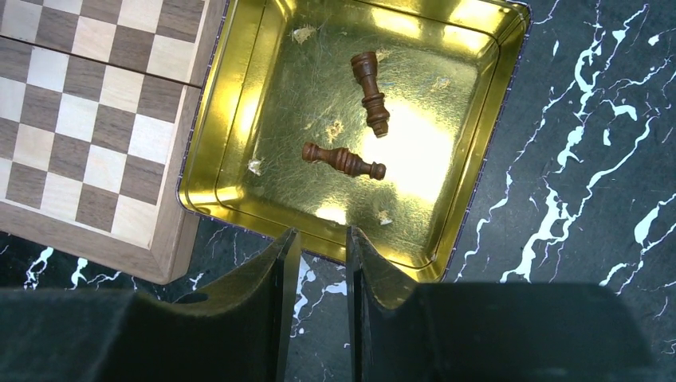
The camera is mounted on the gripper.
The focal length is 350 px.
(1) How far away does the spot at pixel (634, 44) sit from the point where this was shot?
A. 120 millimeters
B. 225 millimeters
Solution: B. 225 millimeters
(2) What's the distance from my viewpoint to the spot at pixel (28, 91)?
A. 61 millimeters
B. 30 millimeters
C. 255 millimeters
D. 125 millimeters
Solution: C. 255 millimeters
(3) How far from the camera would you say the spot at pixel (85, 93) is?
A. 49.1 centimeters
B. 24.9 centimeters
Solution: B. 24.9 centimeters
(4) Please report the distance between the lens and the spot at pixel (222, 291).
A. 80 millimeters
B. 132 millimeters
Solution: A. 80 millimeters
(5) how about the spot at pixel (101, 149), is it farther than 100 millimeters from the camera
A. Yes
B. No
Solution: A. Yes
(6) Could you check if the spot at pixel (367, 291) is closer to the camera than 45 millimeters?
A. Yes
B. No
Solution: B. No
